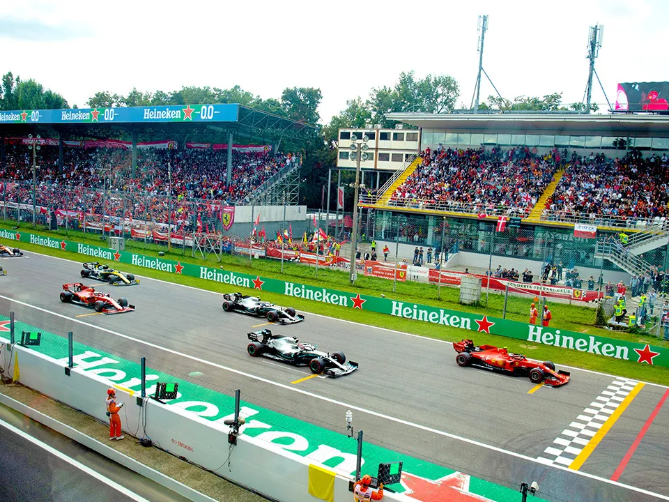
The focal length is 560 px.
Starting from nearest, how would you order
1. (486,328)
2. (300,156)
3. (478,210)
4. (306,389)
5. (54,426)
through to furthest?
(54,426) → (306,389) → (486,328) → (478,210) → (300,156)

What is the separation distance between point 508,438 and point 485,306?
14490 millimetres

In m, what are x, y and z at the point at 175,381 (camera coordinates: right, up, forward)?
(-4.39, -3.62, 15.63)

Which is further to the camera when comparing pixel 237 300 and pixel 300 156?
pixel 300 156

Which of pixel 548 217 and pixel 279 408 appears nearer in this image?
pixel 279 408

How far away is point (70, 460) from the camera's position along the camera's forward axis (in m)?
11.4

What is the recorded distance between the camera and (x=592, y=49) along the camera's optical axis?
1679 inches

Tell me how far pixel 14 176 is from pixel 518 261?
52.3m

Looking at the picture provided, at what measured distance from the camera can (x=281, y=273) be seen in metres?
33.1

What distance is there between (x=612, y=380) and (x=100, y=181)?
5214 centimetres

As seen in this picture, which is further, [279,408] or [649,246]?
[649,246]

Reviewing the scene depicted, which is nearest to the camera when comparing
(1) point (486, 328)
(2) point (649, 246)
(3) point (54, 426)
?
(3) point (54, 426)

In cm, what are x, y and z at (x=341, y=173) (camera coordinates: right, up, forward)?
(83, 954, 6869)

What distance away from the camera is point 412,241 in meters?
38.8

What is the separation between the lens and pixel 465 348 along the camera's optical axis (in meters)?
19.2

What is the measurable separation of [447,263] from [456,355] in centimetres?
1694

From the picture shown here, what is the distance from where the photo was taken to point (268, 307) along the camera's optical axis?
24.0 metres

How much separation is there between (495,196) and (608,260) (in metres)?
9.71

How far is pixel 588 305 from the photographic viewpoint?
2715cm

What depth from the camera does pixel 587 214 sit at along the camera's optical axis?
34.8m

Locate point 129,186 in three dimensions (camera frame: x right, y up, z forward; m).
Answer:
(-19.39, 6.10, 53.41)

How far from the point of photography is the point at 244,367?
57.5 feet

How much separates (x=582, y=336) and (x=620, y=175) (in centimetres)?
2111
